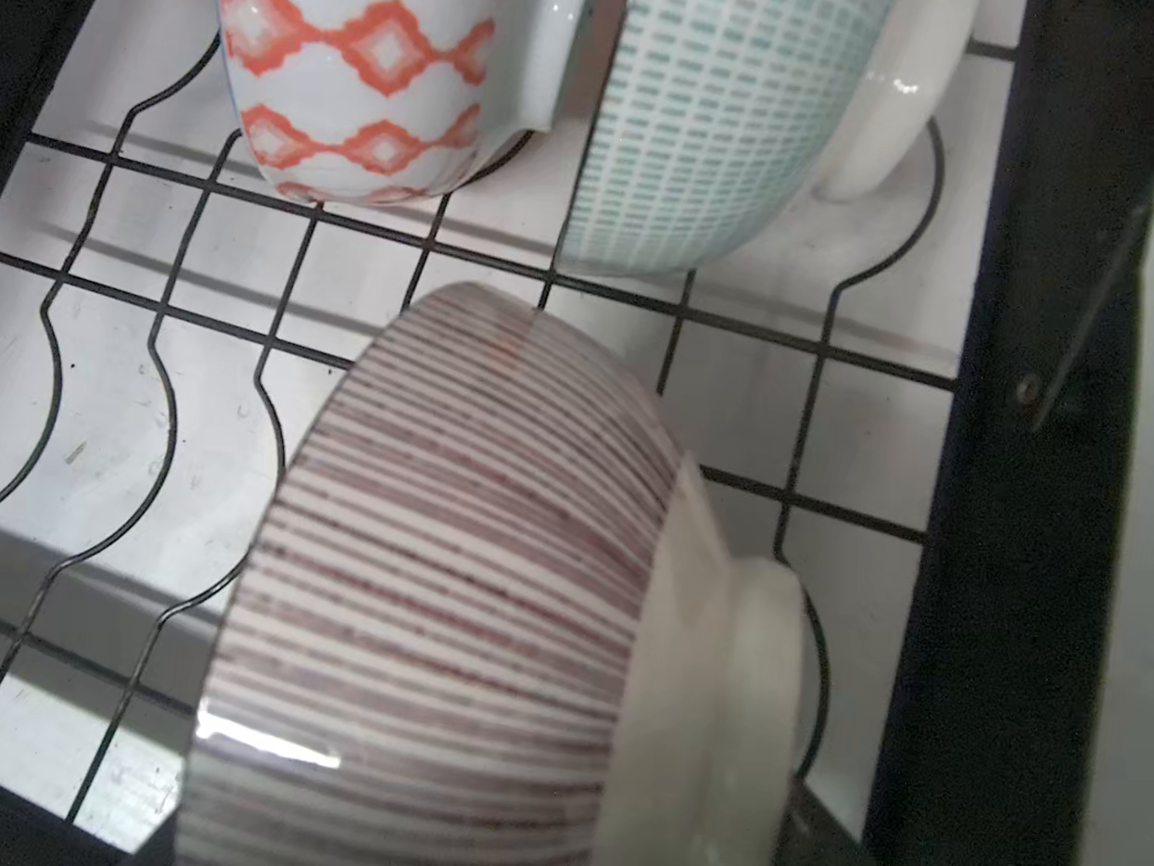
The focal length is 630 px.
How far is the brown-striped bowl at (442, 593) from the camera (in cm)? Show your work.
True size ~ 6.2 cm
Opposite edges: (224, 619), (803, 661)
Size in pixels = sqrt((803 - 224)**2 + (661 - 619)**2) = 581 px
Distance = focal length * true size / size in pixels = 630 * 6.2 / 581 = 6.7 cm
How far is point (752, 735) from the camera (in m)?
0.069
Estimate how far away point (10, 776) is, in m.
0.159
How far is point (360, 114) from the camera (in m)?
0.121
